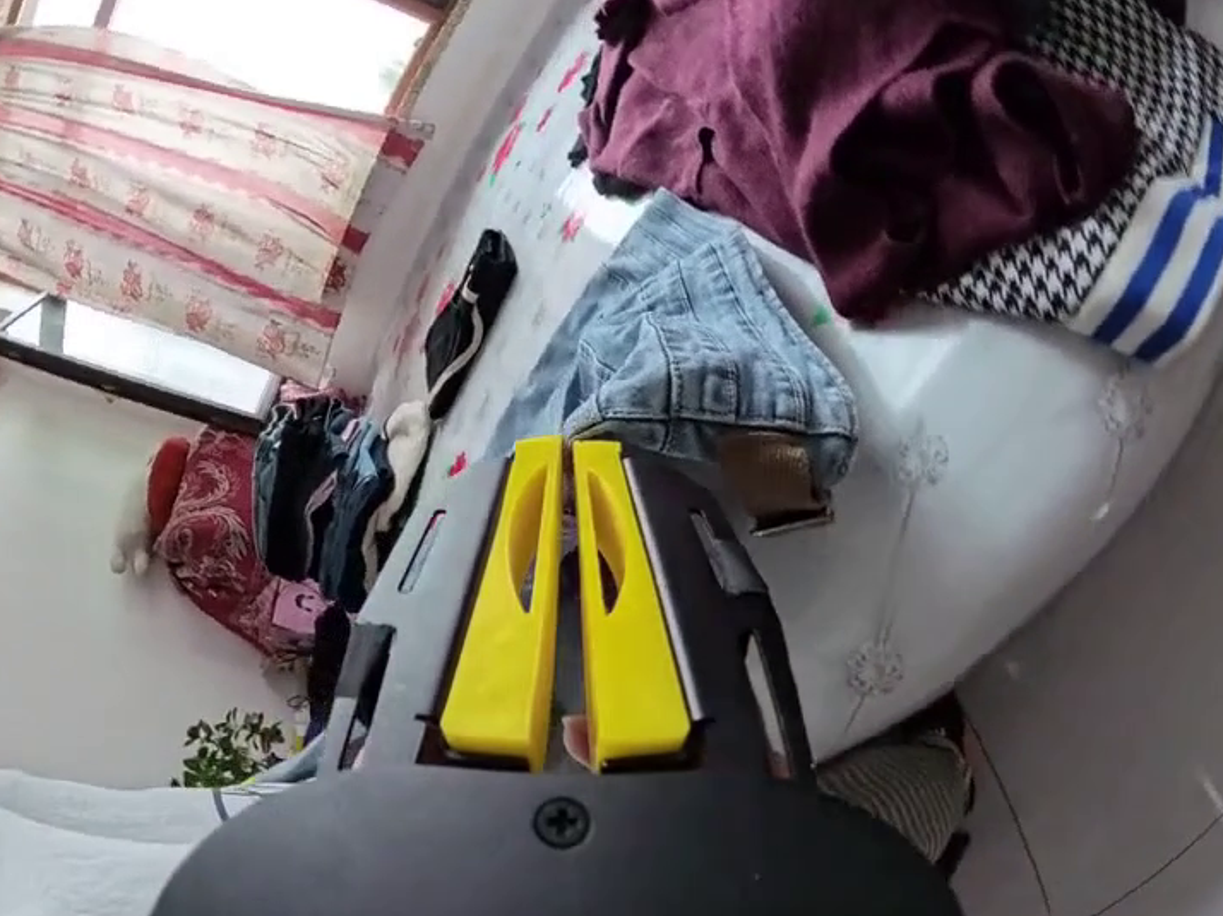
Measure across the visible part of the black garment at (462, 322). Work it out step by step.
True span ≈ 47.2 cm
Endpoints: (428, 391), (505, 238)
Span in pixels = √((505 − 428)² + (391 − 238)²) = 171 px
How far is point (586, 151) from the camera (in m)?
0.962
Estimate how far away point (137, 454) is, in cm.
224.0
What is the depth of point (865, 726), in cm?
26.5
